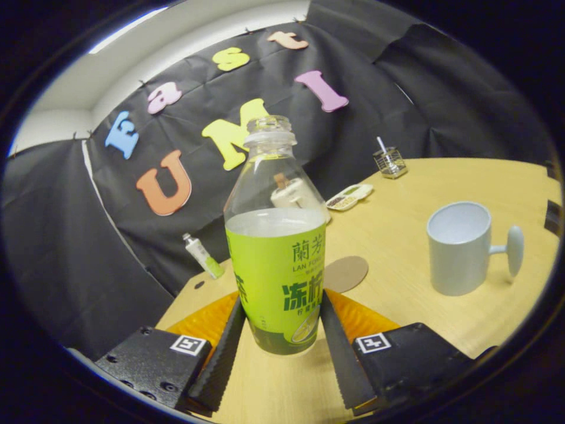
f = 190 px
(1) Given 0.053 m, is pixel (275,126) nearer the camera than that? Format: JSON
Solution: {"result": false}
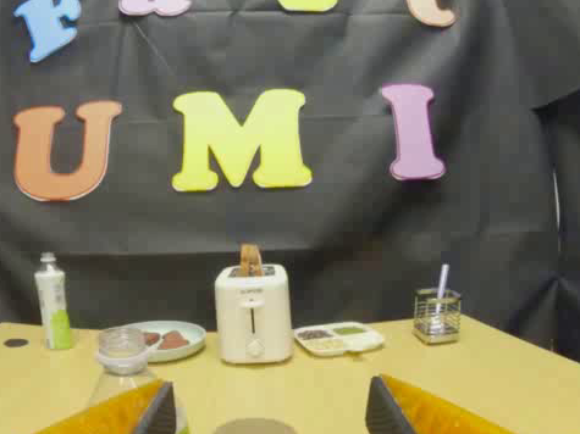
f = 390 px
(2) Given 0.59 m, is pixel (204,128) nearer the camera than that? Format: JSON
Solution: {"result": false}
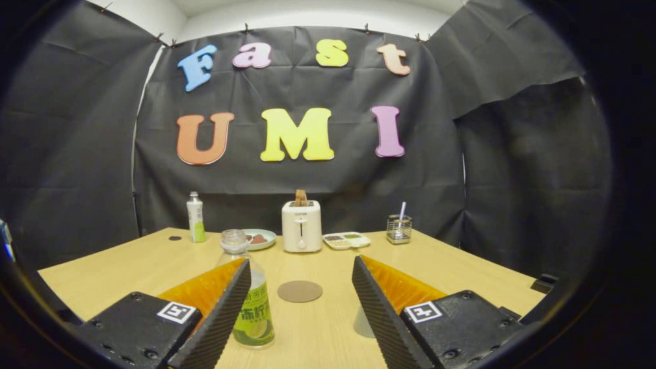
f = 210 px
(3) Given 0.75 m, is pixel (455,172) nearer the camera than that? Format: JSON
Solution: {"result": false}
